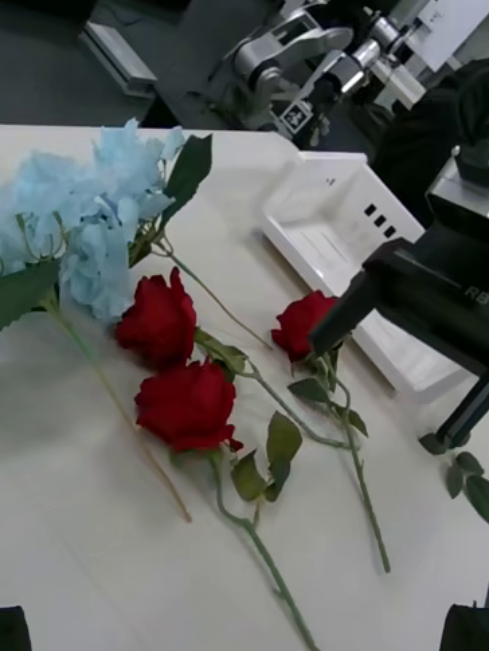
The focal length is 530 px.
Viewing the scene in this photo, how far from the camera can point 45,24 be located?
7.893 ft

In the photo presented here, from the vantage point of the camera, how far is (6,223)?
0.325 metres

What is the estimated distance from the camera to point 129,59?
2.510 m

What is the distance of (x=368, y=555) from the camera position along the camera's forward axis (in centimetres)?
49.3

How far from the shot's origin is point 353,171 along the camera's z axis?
34.89 inches

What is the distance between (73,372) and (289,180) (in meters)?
0.457

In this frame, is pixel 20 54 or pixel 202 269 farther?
pixel 20 54

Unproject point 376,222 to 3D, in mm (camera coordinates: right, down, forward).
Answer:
(221, -172, 899)

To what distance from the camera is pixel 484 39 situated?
4671mm

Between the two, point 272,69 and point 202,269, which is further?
point 272,69

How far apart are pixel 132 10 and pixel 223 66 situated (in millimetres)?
614

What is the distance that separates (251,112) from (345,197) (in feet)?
4.901

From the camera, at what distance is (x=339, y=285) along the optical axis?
0.809 meters

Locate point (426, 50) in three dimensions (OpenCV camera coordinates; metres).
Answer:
(0.893, -1.351, 2.674)

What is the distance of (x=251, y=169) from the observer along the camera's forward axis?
89.3cm

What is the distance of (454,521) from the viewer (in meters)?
0.616

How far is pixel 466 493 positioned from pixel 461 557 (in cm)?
11.0

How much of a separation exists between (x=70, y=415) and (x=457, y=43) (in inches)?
113.94

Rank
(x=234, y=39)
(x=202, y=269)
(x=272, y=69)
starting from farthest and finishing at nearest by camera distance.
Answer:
(x=234, y=39), (x=272, y=69), (x=202, y=269)

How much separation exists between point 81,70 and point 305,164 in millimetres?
2005

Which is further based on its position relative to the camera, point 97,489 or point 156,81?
point 156,81

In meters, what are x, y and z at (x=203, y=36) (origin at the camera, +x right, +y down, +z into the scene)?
(-0.275, -1.930, 3.634)

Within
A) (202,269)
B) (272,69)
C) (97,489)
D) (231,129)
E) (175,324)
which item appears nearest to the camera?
(97,489)
